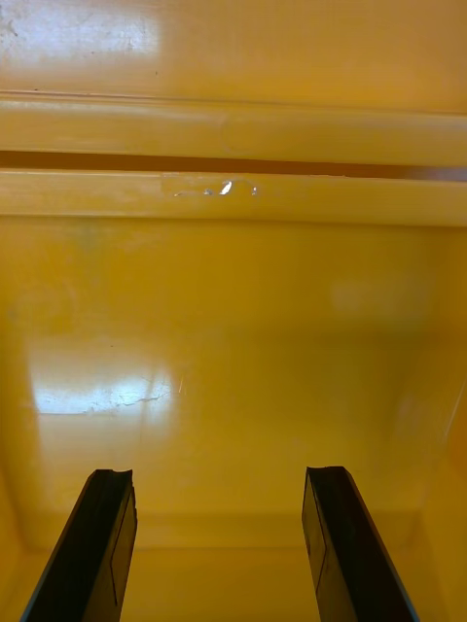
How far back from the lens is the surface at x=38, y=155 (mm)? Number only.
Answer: 117
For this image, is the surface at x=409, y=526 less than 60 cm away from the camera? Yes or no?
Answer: yes
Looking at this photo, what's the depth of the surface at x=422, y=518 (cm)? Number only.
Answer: 27.9
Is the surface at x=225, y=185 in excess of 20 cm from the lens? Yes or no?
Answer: no
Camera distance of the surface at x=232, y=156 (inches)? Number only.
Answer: 4.7
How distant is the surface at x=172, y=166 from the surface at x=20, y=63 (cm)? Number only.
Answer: 10.2
